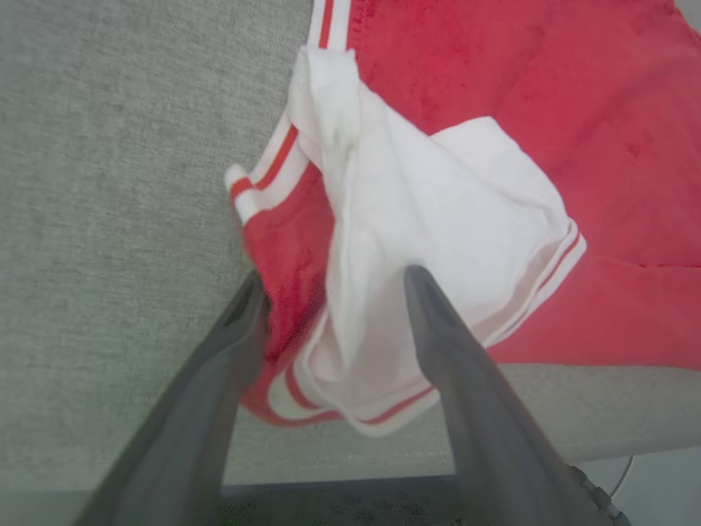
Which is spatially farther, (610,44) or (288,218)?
(610,44)

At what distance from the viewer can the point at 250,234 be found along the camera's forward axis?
11.8 cm

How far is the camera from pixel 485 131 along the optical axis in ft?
0.500

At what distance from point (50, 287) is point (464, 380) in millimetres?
118

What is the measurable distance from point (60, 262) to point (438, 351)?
11.1 centimetres

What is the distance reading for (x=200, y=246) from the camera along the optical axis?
0.397 ft

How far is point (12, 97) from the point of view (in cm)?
10.1

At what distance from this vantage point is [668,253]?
21.2 cm

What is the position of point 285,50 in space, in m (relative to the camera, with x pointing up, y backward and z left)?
(0.080, -0.131, 0.025)

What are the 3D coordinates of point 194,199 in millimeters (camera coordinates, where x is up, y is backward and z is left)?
(21, -119, 52)

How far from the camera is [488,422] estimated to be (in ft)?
0.212

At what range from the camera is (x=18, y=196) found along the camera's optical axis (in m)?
0.102

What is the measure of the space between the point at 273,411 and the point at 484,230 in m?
0.100

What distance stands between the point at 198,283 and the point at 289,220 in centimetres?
3.7

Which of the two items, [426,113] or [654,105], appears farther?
[654,105]

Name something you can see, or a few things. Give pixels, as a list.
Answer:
- folded sleeve (429, 219)

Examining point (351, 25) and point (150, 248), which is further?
point (351, 25)

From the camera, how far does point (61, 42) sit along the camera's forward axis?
0.347 ft
